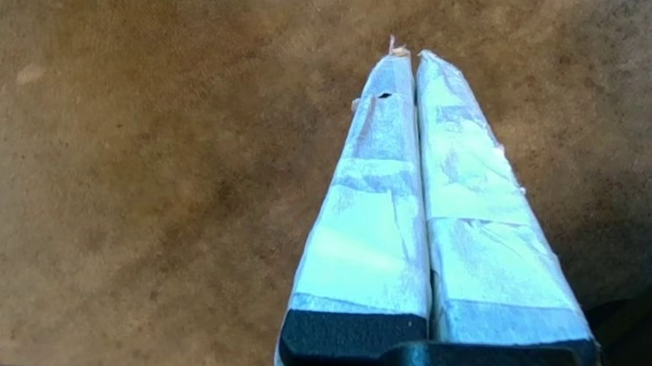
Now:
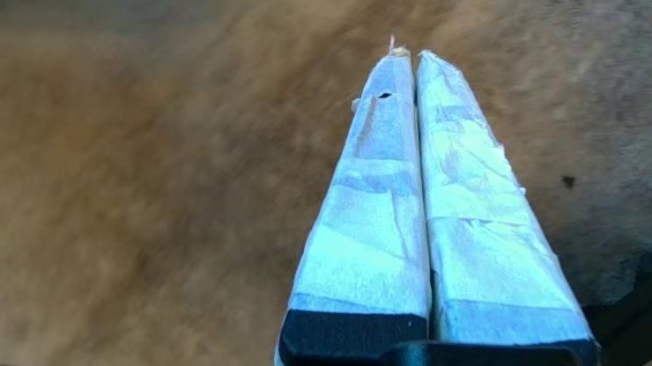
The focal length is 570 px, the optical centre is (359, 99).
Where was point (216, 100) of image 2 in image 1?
[321, 38]
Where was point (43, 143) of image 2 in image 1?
[145, 58]
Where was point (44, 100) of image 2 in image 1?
[152, 16]
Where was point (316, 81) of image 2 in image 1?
[423, 33]
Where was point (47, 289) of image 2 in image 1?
[126, 203]
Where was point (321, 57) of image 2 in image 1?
[431, 10]
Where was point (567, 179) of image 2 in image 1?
out of view
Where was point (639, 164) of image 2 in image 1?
out of view
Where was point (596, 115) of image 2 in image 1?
out of view
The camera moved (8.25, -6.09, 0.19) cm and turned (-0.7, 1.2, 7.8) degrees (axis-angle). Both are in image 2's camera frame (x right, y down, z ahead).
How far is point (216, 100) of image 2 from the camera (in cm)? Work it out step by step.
Match in image 1: (321, 38)
Lens distortion: small
Without the rotation = (321, 38) rotated by (0.7, -1.2, -7.8) degrees = (301, 37)
Disparity in x = 301 - 216 = 85 px
Pixels from centre = 301 - 359 = -58 px
Depth = (focal length × move right - pixels from centre × move ahead) / disparity = (570 × 8.25 - (-58) × 0.19) / 85 = (4702.5 - (-11.02)) / 85 = 4713.52 / 85 = 55.5 cm
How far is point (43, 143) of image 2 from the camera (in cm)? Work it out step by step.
Match in image 1: (145, 58)
Lens distortion: small
Without the rotation = (145, 58) rotated by (0.7, -1.2, -7.8) degrees = (127, 81)
Disparity in x = 127 - 43 = 84 px
Pixels from centre = 127 - 359 = -232 px
Depth = (focal length × move right - pixels from centre × move ahead) / disparity = (570 × 8.25 - (-232) × 0.19) / 84 = (4702.5 - (-44.08)) / 84 = 4746.58 / 84 = 56.5 cm
